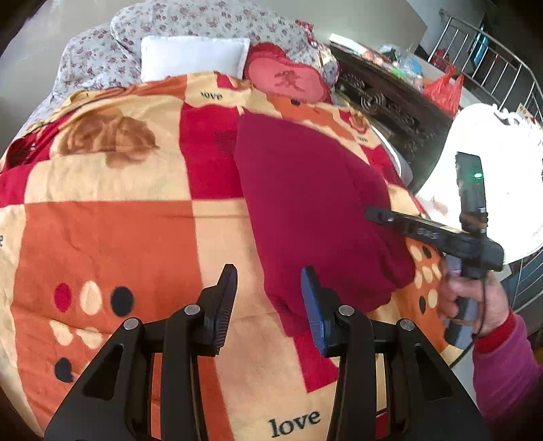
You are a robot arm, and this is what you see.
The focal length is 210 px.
how far away is the white pillow seen at column 193, row 57 from the camera in this shot
(in centimeters)

51.2

Please tell me the depth of the red heart cushion seen at column 288, row 81 as seen from the camera. (in centimeters)

69.5

camera to point column 164, row 202 distance pls
(in centimeters)

21.8

Would you say point column 291, row 305 or point column 191, row 219 is farther from the camera?

point column 191, row 219

Range to point column 150, row 351 in centimeters?

6.2

How far is point column 99, row 306 from me, looking through this camera in centimeters?

15.0

Tell me: point column 215, row 336 or point column 186, row 267, which is nearer the camera?

point column 215, row 336

Estimate how far the red heart cushion seen at column 288, row 81 lies from point column 191, row 219 in the physical scene. (in centimeters)

74.9

